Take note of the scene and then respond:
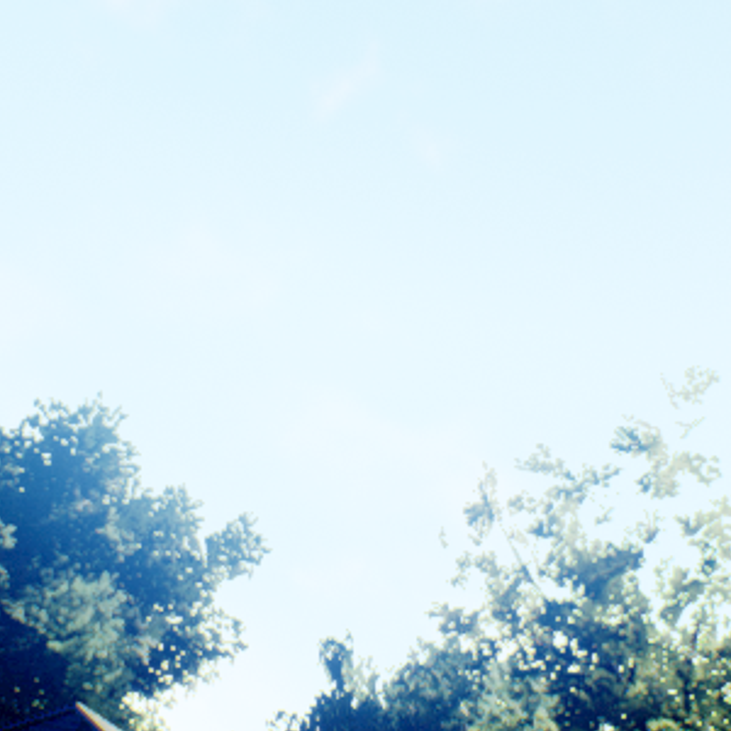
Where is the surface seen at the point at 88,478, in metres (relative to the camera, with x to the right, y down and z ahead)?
(-18.06, 7.27, 50.42)

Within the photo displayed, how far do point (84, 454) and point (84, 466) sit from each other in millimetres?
888

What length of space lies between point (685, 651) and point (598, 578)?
10.4 ft

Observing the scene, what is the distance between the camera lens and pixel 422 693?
78720 millimetres

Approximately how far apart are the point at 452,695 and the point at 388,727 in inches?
362

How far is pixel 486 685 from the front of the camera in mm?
75718

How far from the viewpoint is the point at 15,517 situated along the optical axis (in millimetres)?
45766

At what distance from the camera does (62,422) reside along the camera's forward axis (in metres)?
52.4

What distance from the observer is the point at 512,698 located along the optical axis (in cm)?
8305

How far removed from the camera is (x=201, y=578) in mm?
53035

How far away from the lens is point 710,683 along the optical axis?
21.0 meters

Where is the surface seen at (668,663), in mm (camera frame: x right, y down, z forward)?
(9046, 8896, 24498)

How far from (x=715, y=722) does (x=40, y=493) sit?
3861 centimetres

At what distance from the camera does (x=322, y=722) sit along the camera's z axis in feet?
255

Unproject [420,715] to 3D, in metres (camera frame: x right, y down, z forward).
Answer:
(4.86, 32.08, 74.51)

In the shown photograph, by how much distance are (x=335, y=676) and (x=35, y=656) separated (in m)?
42.0

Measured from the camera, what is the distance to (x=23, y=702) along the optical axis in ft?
151
